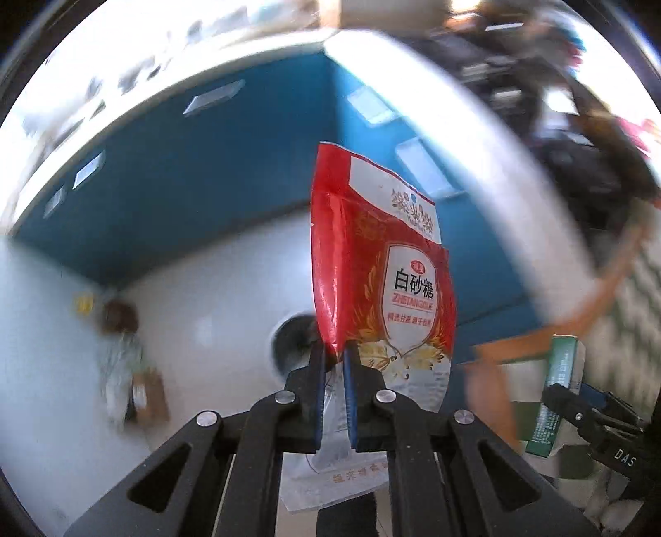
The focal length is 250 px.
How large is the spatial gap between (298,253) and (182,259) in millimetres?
556

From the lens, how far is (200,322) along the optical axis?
946 mm

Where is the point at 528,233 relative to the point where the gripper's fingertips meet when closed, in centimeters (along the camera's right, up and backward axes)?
(25.0, 9.7, -11.1)

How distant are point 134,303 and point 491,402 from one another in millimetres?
1402

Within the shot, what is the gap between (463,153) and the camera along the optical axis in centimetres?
29.5

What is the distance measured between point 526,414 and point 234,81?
0.930 meters

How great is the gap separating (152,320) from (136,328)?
0.352ft

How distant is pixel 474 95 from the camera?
328mm

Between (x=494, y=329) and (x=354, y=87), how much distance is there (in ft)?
1.984

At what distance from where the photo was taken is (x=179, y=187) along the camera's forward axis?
2.265 ft

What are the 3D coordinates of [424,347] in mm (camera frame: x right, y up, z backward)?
(73, -50, -183)

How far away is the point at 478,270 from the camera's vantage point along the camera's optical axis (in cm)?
37.2

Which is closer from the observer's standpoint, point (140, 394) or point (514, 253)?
point (514, 253)

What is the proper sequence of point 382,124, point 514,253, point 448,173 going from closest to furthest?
1. point 514,253
2. point 448,173
3. point 382,124

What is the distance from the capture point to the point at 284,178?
0.893 meters

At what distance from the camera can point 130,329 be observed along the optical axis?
0.876 metres

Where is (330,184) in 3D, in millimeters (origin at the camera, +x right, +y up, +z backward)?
(0, 76, -185)

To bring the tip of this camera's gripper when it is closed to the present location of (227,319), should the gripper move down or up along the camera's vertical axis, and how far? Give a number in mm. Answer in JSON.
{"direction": "down", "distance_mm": 111}

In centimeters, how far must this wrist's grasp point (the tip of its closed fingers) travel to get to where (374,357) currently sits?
4.3

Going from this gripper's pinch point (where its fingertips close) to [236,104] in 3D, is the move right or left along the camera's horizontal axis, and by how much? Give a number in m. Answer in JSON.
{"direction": "left", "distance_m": 0.250}

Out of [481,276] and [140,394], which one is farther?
[140,394]

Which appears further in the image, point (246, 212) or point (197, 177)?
point (246, 212)

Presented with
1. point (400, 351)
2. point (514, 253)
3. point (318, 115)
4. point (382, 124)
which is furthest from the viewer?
point (318, 115)

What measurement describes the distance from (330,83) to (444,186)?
48.9 cm

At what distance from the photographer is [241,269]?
1.018m

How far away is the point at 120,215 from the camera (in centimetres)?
63.1

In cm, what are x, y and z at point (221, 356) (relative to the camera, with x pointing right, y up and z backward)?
(-43.2, -29.3, -90.9)
